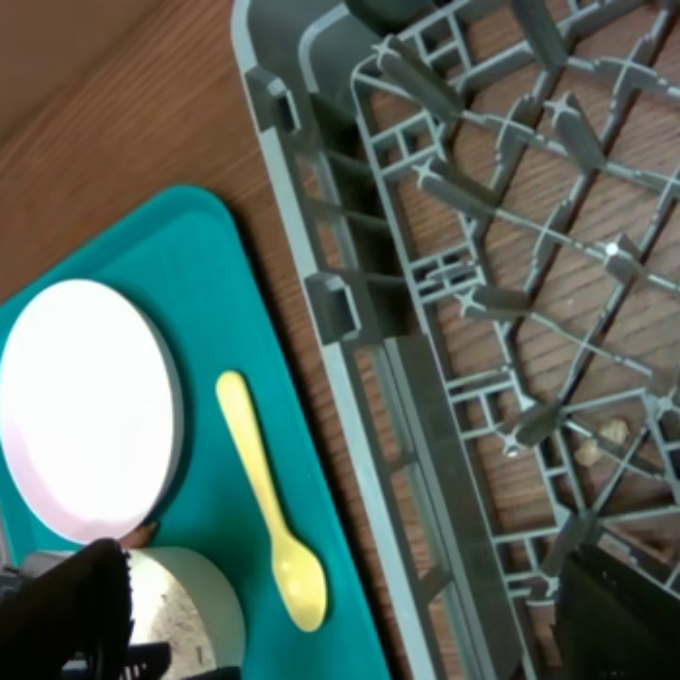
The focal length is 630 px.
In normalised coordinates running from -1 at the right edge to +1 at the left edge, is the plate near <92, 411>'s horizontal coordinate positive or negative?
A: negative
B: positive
B
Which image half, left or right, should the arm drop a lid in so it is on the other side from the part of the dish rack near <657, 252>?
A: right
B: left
B
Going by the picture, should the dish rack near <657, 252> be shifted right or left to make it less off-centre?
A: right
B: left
B
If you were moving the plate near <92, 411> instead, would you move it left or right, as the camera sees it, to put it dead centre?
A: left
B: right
B
